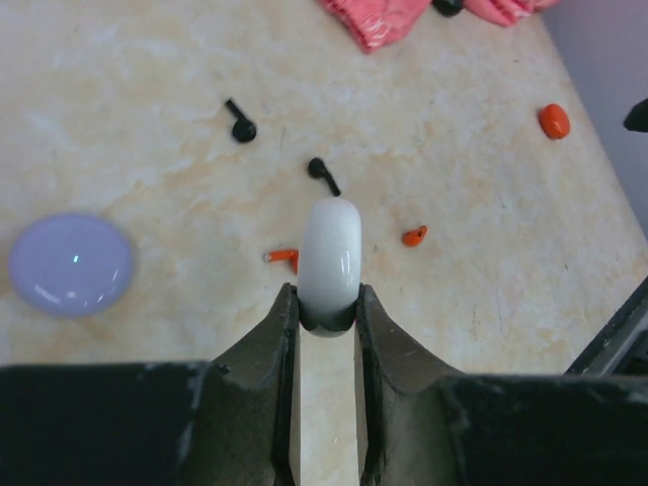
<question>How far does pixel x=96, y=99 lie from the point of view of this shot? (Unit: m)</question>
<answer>It's about 0.221 m away.</answer>
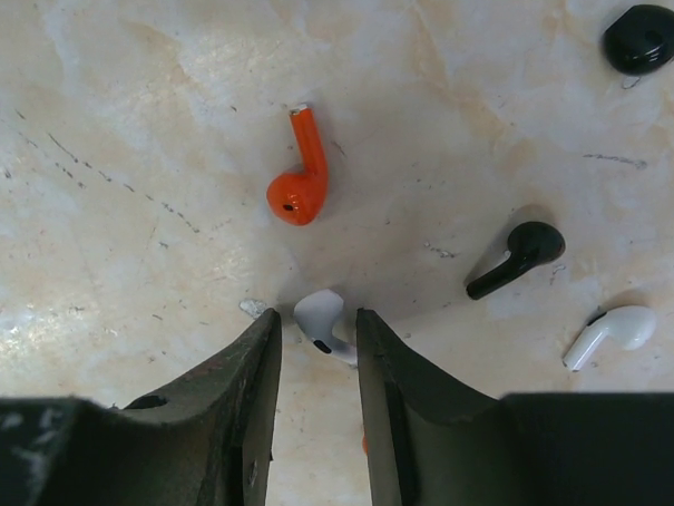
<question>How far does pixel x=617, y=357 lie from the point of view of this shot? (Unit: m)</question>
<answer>It's about 0.160 m away.</answer>
